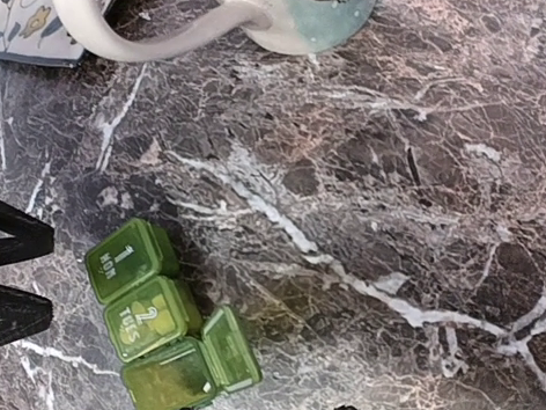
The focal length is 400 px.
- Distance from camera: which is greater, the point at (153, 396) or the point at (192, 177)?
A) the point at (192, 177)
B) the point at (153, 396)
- A)
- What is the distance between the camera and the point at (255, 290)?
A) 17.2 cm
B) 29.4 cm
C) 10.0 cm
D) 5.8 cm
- A)
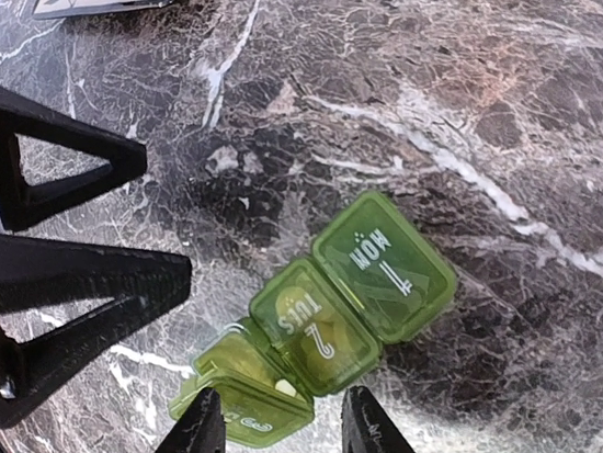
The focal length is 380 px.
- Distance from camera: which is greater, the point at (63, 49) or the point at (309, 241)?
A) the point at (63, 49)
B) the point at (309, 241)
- A)
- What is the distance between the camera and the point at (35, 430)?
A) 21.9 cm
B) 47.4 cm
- A)
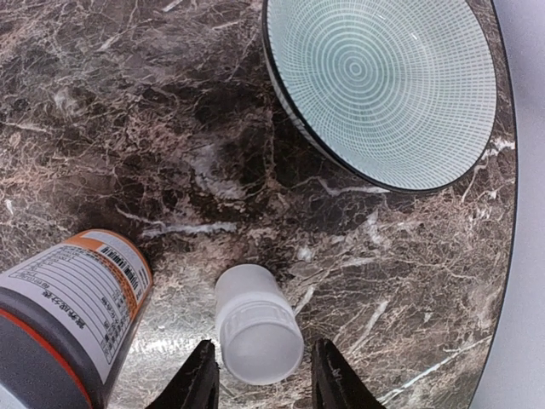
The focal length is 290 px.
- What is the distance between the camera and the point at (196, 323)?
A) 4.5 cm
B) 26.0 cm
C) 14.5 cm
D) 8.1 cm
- C)
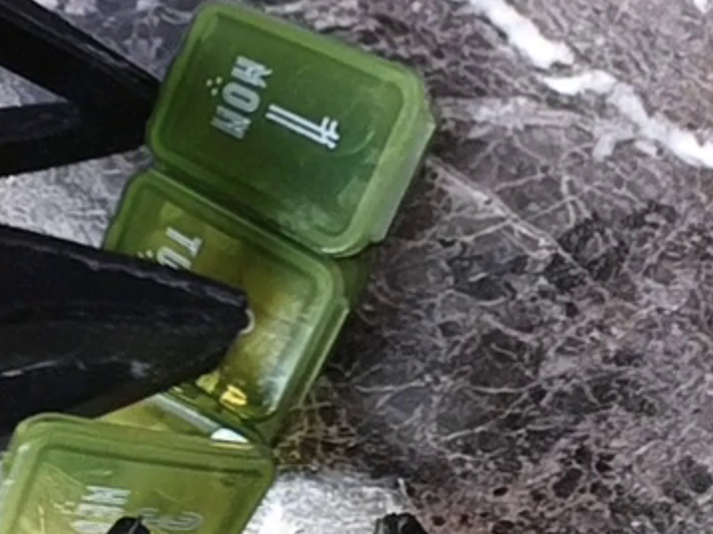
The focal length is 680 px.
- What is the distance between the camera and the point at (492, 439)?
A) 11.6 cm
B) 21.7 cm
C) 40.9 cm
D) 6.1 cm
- A)
